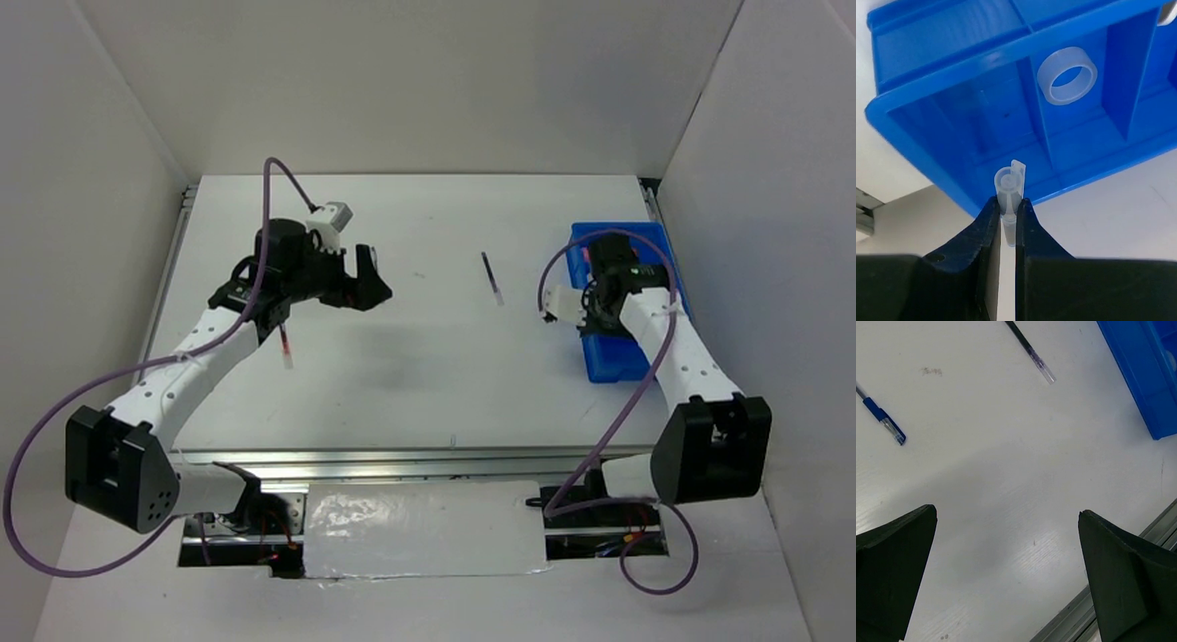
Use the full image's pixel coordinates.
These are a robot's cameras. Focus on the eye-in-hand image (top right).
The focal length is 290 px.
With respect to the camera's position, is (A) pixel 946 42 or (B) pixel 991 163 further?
(B) pixel 991 163

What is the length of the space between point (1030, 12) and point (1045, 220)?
0.276m

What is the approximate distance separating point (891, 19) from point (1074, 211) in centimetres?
29.1

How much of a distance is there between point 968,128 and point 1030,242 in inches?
8.59

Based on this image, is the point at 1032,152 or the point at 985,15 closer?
the point at 985,15

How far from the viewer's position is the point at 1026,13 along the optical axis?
14.6 centimetres

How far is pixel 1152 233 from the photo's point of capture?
341 mm

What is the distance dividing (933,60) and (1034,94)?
3.42 inches

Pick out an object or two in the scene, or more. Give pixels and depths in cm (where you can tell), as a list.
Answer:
- blue bin (948, 26): 15.4 cm
- clear-capped pen (1011, 183)

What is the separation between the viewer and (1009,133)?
317 millimetres

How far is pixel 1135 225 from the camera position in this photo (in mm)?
350

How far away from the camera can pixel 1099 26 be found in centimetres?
13.6

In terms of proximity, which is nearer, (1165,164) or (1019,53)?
(1019,53)

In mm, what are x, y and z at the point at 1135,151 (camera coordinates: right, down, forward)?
(122, -9, 296)

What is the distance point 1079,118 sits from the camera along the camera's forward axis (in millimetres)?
324

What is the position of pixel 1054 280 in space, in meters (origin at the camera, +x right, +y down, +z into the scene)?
(0.004, 0.013, 0.031)

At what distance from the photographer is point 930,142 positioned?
196mm

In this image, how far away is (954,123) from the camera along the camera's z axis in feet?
0.910
